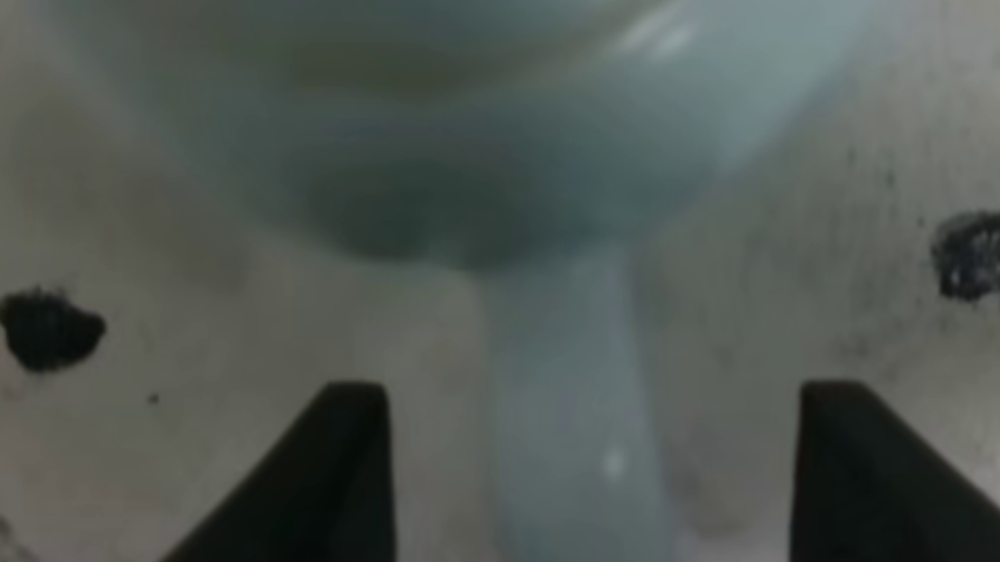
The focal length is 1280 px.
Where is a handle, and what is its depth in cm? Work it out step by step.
Position in the image: (586, 525)
Opposite edges: (493, 448), (652, 428)
Span in the image = √((652 − 493)² + (448 − 428)²) = 160 px
Physical span ≈ 1.8 cm
Distance from the camera = focal length × physical span ÷ span in the image = 1280 × 1.8 ÷ 160 = 14.4 cm
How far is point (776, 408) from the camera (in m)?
0.143
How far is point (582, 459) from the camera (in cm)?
14.5
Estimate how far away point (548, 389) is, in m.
0.145
